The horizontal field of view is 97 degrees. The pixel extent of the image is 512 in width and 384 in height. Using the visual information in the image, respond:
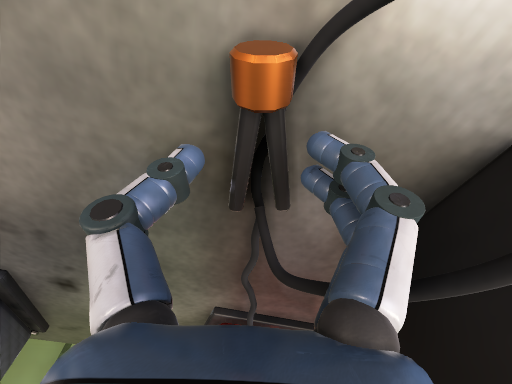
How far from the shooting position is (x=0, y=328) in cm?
28.9

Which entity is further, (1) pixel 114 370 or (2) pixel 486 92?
(2) pixel 486 92

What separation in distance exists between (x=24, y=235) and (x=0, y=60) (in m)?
0.172

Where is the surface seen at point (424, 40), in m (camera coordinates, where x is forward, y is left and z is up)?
(0.103, -0.076, 0.068)

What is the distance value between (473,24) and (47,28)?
0.623 ft

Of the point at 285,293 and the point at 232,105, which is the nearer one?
the point at 232,105

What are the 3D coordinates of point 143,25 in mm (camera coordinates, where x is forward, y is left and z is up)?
(103, 51, 75)

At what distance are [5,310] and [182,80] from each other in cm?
38.7

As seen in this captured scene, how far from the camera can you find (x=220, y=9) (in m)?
0.098

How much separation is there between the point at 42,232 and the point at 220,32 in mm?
237

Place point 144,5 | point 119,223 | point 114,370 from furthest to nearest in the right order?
point 144,5
point 119,223
point 114,370

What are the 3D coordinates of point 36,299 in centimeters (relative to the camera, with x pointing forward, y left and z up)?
(31.6, 30.3, -14.9)

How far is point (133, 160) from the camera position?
0.502 feet

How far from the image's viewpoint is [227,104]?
0.412 feet

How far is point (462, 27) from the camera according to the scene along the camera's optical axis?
0.327 feet

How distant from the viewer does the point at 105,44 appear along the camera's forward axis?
108 mm

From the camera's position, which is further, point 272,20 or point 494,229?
point 494,229

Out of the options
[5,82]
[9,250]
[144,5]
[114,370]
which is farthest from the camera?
[9,250]

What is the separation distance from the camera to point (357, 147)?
3.70 inches

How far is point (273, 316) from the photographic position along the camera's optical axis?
1.068ft

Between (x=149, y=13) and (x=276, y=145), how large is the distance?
80 mm

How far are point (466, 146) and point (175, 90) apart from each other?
17.3cm

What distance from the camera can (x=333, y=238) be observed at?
0.202 meters
